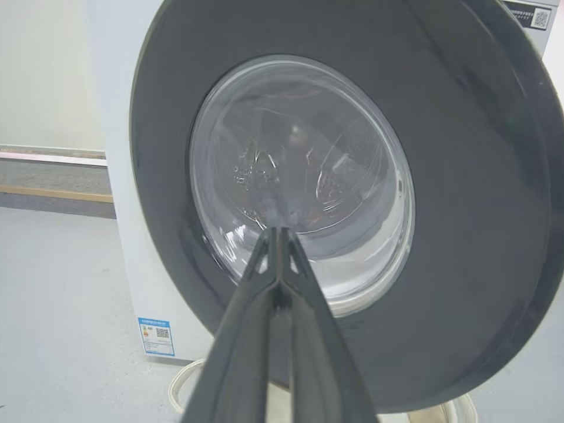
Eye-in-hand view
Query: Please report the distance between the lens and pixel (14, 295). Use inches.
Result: 34.0 inches
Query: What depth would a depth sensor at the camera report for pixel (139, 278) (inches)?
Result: 21.8 inches
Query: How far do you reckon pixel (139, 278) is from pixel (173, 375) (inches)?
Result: 10.3 inches
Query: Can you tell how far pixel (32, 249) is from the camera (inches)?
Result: 42.7 inches
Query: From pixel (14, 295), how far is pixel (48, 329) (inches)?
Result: 9.1 inches
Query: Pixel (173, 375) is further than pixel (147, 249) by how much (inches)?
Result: 5.2 inches
